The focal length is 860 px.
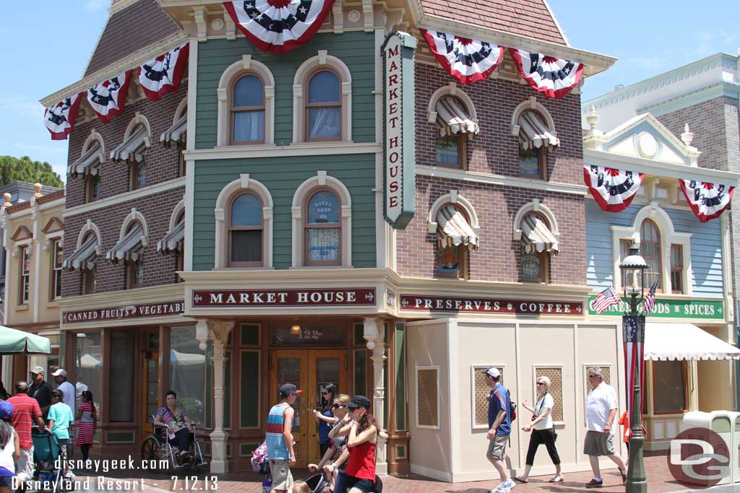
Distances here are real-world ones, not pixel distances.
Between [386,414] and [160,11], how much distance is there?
465 inches

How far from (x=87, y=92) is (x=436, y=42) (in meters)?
9.25

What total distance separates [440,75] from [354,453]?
10654 millimetres

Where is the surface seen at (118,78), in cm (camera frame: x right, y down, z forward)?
(-600, -401, 2042)

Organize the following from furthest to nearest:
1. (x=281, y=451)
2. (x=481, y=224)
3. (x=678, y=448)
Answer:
(x=481, y=224), (x=678, y=448), (x=281, y=451)

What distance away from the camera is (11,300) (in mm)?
27875

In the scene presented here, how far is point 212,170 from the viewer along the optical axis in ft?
54.4

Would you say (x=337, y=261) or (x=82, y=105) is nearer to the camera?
(x=337, y=261)

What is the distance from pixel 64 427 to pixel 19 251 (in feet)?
50.2

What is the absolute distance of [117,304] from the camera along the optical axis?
2039cm

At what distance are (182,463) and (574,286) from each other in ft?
30.8

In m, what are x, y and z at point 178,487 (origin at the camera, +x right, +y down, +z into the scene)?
(-3.32, 4.18, 14.84)

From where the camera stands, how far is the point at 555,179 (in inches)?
774

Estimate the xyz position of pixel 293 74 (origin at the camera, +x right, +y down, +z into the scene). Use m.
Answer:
(-1.48, -3.34, 16.66)

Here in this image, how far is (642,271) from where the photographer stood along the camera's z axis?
14.0 metres

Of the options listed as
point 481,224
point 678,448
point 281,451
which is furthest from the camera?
point 481,224

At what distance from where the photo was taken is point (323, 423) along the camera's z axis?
14.1m

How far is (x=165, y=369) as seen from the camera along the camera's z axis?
19297 mm

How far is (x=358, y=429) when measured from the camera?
9758 millimetres

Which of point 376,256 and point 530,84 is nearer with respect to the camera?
point 376,256

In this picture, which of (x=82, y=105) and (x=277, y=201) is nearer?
(x=277, y=201)

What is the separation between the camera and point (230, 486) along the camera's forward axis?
49.3 feet

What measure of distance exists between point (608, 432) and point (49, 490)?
29.6 ft
